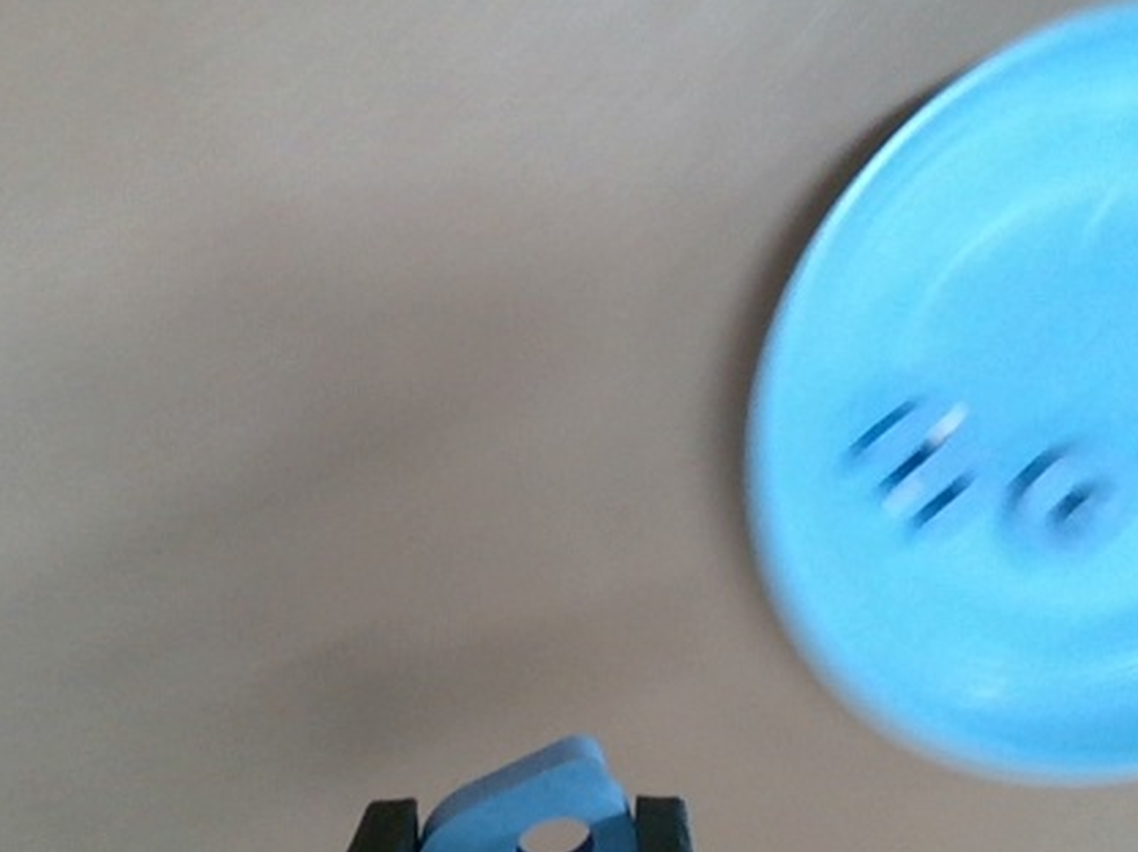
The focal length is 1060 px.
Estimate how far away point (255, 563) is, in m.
0.279
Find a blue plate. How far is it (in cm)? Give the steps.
Position in the image: (1106, 419)
Edge pixels: (1103, 6), (1103, 779)
Apparent size = 779 - 6 = 773 px
Real size ~ 20.0 cm
Distance = focal length * real size / apparent size = 1060 * 20.0 / 773 = 27.4 cm
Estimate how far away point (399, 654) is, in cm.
29.0
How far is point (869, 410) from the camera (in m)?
0.276
